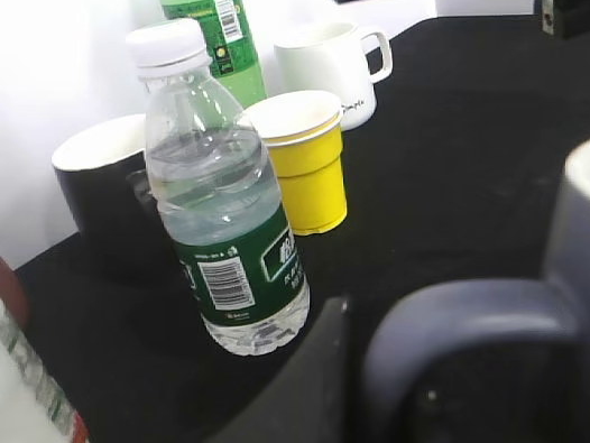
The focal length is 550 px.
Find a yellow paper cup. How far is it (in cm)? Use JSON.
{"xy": [303, 160], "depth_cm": 35.8}
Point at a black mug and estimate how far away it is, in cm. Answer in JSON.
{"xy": [101, 188], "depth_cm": 34.3}
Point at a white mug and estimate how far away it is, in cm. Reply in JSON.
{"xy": [331, 70], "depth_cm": 52.2}
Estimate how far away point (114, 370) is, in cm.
30.0
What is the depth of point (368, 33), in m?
0.558
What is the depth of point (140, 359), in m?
0.304
